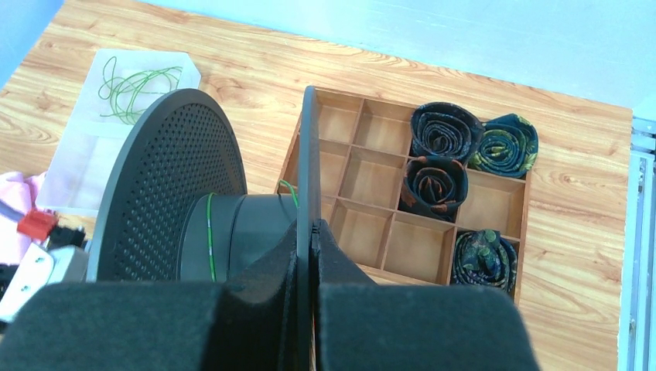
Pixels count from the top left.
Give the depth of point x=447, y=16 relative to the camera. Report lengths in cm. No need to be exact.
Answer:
About 49 centimeters
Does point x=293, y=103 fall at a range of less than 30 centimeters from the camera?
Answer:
No
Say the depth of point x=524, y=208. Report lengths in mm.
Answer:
About 447 millimeters
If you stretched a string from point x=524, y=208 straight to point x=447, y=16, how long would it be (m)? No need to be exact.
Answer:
About 0.30 meters
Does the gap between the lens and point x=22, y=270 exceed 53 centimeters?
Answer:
No
